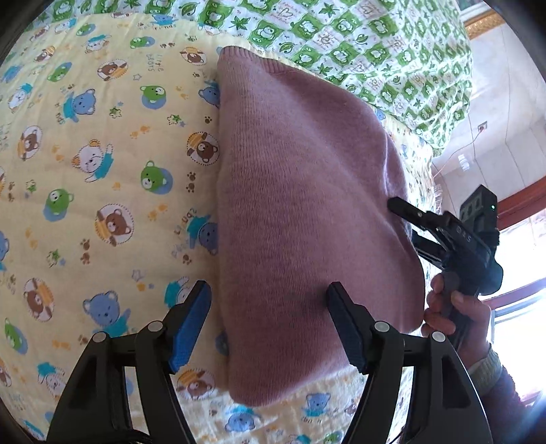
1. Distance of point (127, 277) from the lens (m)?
Approximately 0.109 metres.
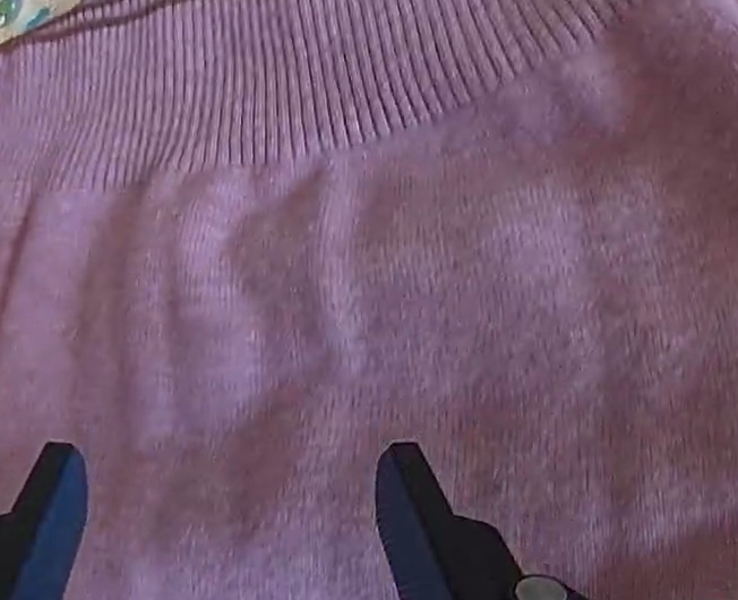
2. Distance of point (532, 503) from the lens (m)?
Approximately 0.156 metres.
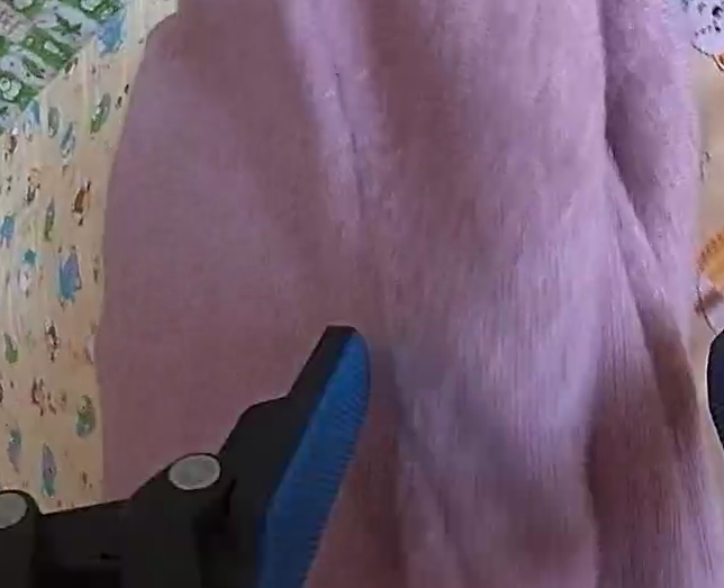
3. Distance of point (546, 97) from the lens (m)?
Approximately 0.127 metres.
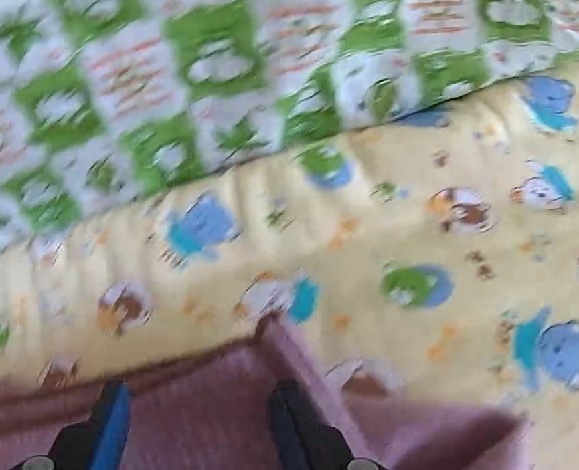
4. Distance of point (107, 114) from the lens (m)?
Approximately 0.180 metres.
